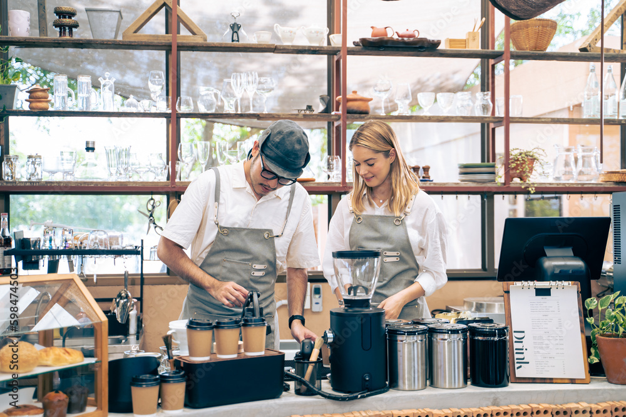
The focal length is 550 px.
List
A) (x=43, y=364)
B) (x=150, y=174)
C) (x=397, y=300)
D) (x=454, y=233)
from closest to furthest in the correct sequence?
(x=43, y=364) < (x=397, y=300) < (x=150, y=174) < (x=454, y=233)

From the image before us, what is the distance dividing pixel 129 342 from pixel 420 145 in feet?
7.47

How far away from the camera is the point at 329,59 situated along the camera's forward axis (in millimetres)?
3664

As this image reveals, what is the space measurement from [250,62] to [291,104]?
0.37 metres

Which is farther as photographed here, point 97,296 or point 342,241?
point 97,296

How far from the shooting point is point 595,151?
3.48 metres

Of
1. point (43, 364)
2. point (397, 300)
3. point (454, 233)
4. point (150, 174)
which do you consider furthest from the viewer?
point (454, 233)

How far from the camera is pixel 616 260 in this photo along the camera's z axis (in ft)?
6.32

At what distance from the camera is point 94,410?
137 centimetres

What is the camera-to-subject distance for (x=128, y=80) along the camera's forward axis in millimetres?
3447

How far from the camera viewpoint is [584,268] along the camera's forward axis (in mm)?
1924

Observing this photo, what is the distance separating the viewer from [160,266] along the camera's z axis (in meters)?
3.43

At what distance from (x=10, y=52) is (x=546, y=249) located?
10.5 feet

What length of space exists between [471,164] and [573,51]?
44.8 inches

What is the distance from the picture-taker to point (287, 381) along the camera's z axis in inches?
65.9

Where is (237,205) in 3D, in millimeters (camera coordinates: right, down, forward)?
(-293, -12, 2133)

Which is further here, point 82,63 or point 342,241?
point 82,63

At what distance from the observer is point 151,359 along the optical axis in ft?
4.73

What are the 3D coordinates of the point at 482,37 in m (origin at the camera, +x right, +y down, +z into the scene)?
(1.16, -1.18, 3.78)

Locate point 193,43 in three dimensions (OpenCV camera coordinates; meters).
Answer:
(-0.69, -0.95, 3.16)

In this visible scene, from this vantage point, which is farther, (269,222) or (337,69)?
(337,69)

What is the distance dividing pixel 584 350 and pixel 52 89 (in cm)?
315

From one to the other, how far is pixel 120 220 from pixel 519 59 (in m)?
2.75
